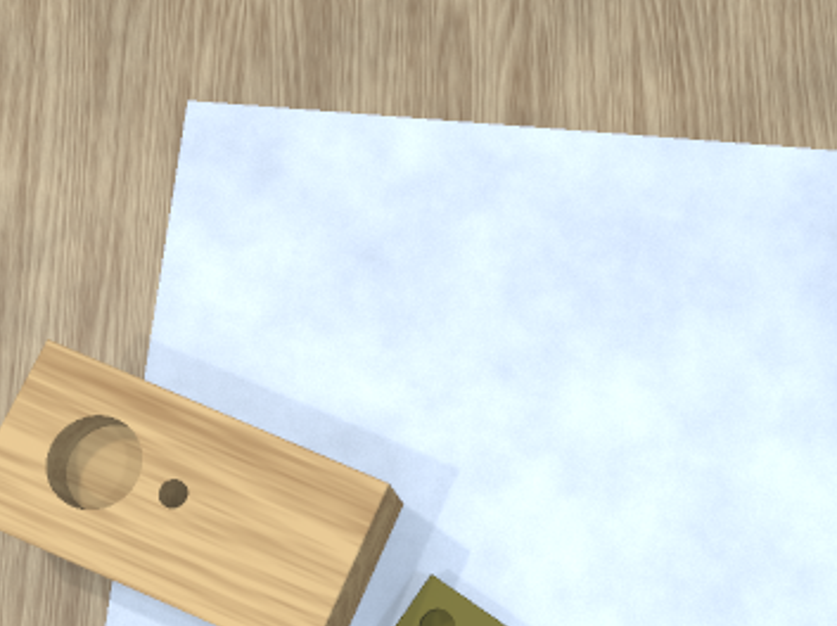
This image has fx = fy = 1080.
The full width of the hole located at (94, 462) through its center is 3cm.
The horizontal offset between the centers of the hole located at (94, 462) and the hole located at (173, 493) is 3cm.
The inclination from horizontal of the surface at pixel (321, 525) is 0°.
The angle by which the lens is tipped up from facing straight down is 18°.
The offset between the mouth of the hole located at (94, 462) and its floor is 2cm.
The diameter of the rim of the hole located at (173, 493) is 1cm.
